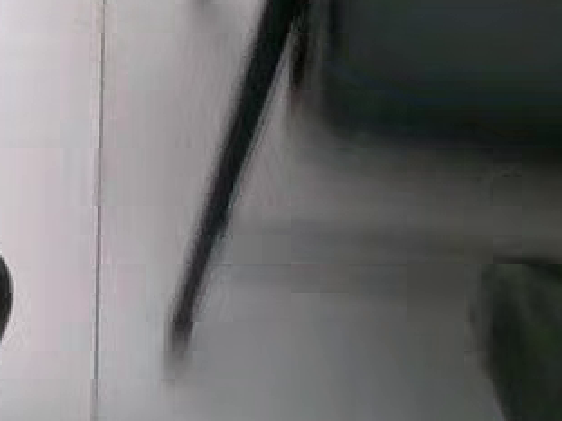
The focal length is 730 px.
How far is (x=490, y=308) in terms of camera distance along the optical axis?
0.103 metres

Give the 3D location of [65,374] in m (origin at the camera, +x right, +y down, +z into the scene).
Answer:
(-0.192, 0.147, 0.633)

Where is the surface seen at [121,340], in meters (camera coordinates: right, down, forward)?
(-0.146, 0.119, 0.655)

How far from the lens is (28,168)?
2.256ft

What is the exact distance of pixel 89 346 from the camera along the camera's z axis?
25.40 inches

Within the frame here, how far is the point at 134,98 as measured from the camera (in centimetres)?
73.7

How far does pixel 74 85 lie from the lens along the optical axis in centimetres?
72.8

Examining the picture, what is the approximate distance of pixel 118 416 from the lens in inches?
24.97

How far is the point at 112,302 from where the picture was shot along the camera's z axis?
663 millimetres

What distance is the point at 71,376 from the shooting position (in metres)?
0.634

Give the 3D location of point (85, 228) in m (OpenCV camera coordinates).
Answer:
(-0.186, 0.017, 0.680)

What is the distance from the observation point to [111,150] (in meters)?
0.713
